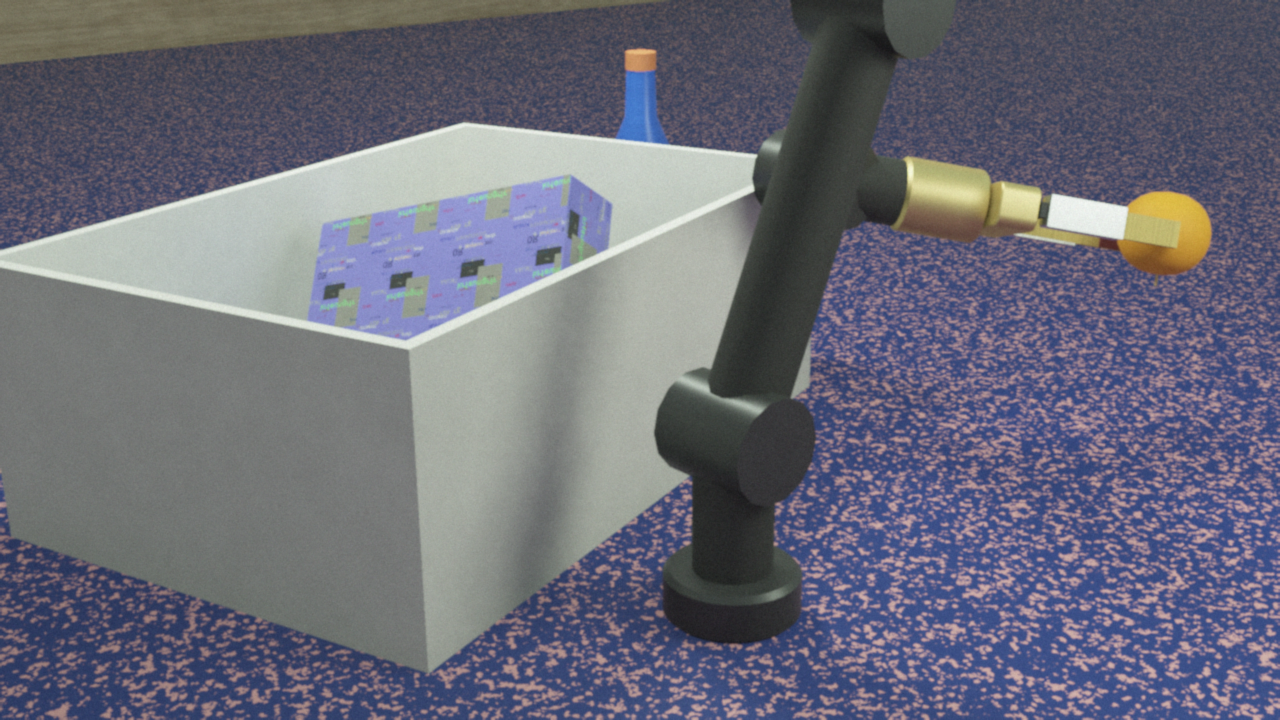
Is it the case that point [664, 208] is closer to the camera than point [1075, 183]? Answer yes or no.
Answer: Yes.
how far is point [365, 121] from point [64, 182] in real life
No need to be exact.
Answer: 0.6 meters.
Point [37, 457] from point [1075, 183], distance? No need to be exact.
Answer: 1.6 meters.
what depth is point [37, 457] at
No need to be exact.
Answer: 1.1 meters.
Can you tell if point [365, 121] is more than 1.3 meters away from the camera? Answer yes or no.
Answer: Yes.
